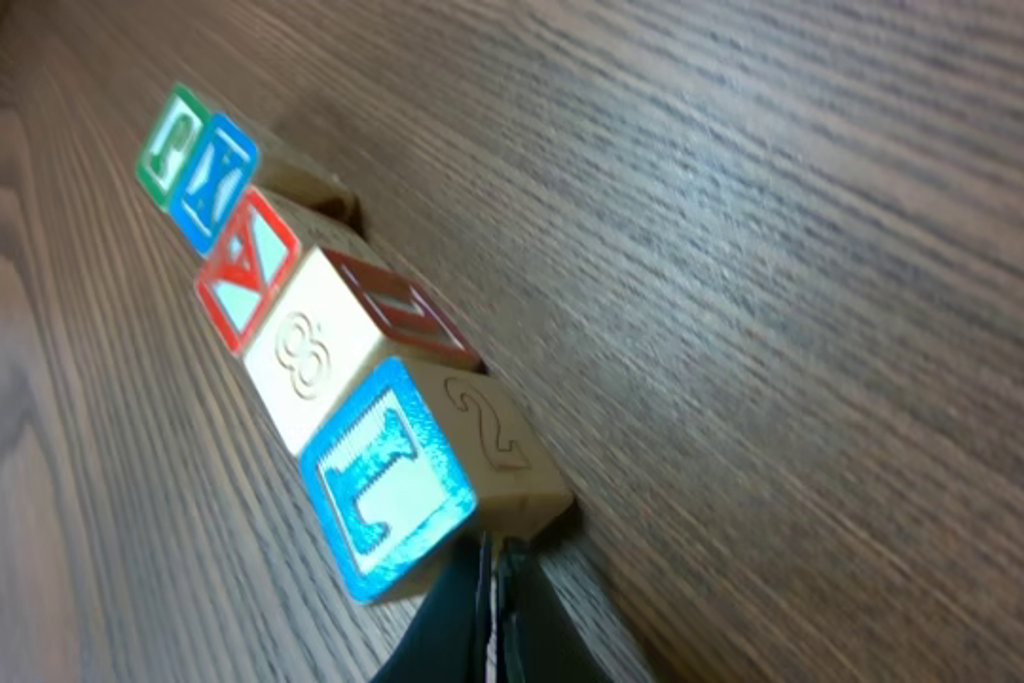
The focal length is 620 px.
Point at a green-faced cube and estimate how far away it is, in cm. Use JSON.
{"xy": [181, 124], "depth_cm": 16.5}
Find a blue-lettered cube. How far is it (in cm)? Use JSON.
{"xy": [219, 171], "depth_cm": 14.7}
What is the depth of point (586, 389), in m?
0.114
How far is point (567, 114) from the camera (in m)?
0.128
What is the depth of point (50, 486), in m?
0.245
